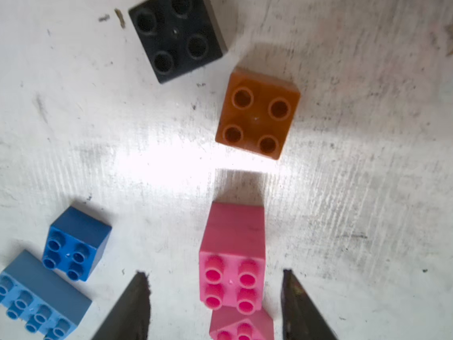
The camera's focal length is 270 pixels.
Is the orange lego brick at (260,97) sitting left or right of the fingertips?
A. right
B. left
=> A
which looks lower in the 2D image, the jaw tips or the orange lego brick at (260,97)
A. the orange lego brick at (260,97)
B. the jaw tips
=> B
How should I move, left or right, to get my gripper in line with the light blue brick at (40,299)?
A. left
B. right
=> A
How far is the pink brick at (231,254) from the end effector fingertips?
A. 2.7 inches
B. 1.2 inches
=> B
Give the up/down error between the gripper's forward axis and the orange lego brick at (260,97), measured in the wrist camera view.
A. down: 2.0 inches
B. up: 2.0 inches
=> B
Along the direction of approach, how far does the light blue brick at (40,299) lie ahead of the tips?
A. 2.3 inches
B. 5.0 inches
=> A
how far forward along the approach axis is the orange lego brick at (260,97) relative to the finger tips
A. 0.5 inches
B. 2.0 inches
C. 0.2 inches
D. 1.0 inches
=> B
